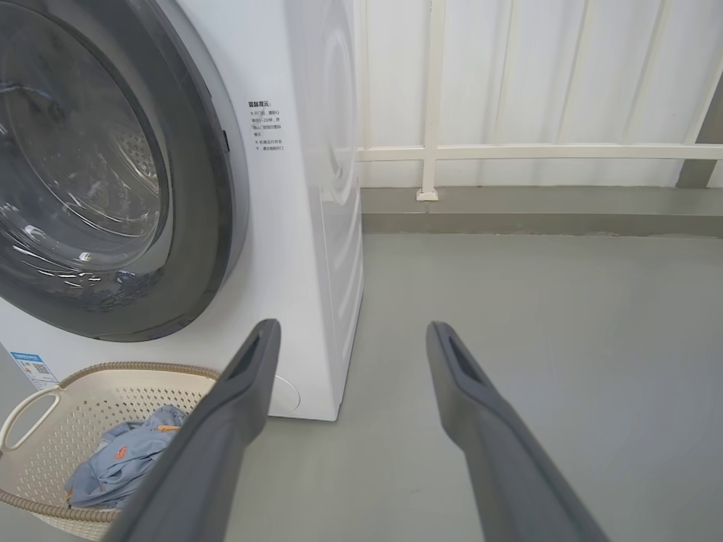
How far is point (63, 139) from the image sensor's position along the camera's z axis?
1.402 feet

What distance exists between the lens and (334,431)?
58.0cm

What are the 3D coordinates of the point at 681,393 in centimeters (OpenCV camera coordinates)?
(52.2, 20.0, 62.1)

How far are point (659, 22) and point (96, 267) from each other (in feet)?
4.188

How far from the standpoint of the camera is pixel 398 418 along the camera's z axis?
1.969 feet

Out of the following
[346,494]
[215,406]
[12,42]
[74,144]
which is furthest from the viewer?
[346,494]

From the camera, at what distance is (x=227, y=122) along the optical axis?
0.330 m

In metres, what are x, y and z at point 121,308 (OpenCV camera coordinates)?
(-0.294, 0.046, 0.441)

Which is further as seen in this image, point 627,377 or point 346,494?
point 627,377

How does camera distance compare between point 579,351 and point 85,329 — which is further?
point 579,351

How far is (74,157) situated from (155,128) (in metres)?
0.194

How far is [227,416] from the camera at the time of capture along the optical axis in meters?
0.067

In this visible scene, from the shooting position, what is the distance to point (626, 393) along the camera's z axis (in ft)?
2.055

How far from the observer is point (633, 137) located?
105.2cm

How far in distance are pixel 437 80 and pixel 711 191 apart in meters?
0.909

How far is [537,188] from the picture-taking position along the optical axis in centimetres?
125.3

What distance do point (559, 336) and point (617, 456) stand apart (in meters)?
0.252
